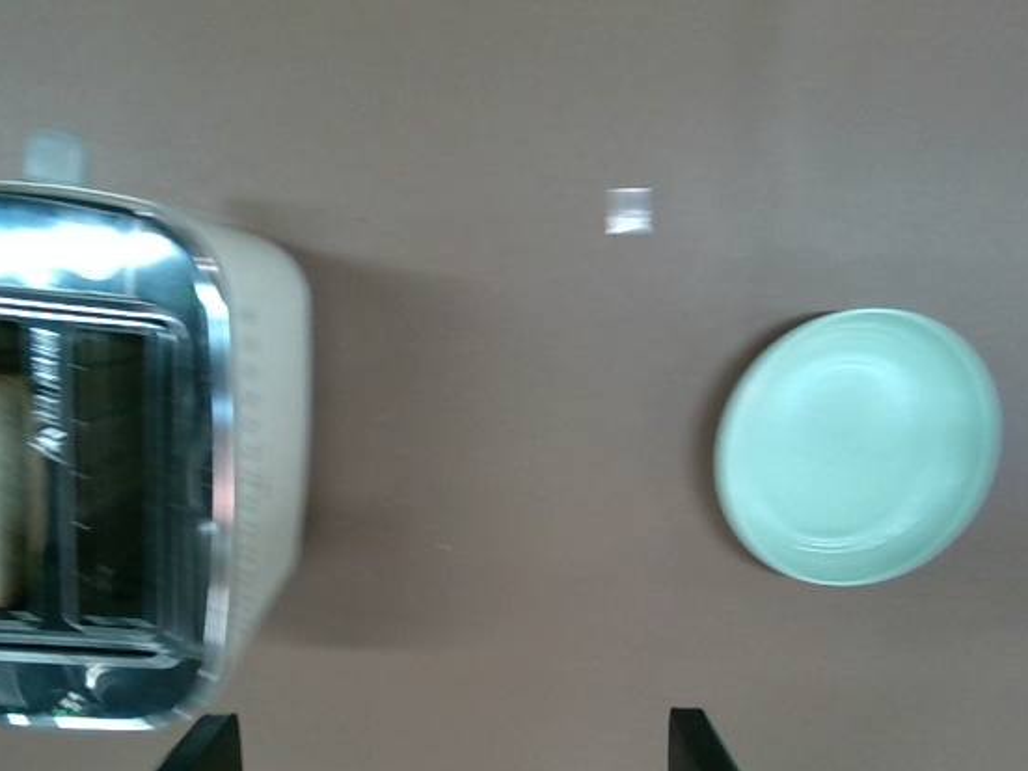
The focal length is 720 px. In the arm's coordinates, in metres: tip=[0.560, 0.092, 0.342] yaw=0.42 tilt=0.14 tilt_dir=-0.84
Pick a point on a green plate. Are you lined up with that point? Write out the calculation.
Green plate: pixel (857, 447)
Going straight down, the gripper lands at: (467, 432)
Error right in the picture ≈ 0.282 m
Error up in the picture ≈ -0.019 m
Picture right, in the arm's axes = (cos(yaw), sin(yaw)) = (cos(0.42), sin(0.42)) = (0.913, 0.408)
Picture up, in the arm's axes = (-sin(yaw), cos(yaw)) = (-0.408, 0.913)
Move = error right · picture right + error up · picture up = 0.282 · (0.913, 0.408) + (-0.019) · (-0.408, 0.913) = (0.265, 0.098) m
Goal = tip + move = (0.560, 0.092) + (0.265, 0.098) = (0.825, 0.190) m
Length of the move = √(0.265² + 0.098²) = 0.283 m
Lined up (within 0.02 m)? 0.283 ≥ 0.02, so no
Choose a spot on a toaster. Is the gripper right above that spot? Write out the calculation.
Toaster: pixel (149, 326)
Going straight down, the gripper lands at: (467, 432)
Error right in the picture ≈ -0.131 m
Error up in the picture ≈ 0.085 m
Picture right, in the arm's axes = (cos(yaw), sin(yaw)) = (cos(0.42), sin(0.42)) = (0.913, 0.408)
Picture up, in the arm's axes = (-sin(yaw), cos(yaw)) = (-0.408, 0.913)
Move = error right · picture right + error up · picture up = -0.131 · (0.913, 0.408) + 0.085 · (-0.408, 0.913) = (-0.154, 0.024) m
Goal = tip + move = (0.560, 0.092) + (-0.154, 0.024) = (0.406, 0.116) m
Length of the move = √((-0.154)² + 0.024²) = 0.156 m
Lined up (within 0.02 m)? 0.156 ≥ 0.02, so no
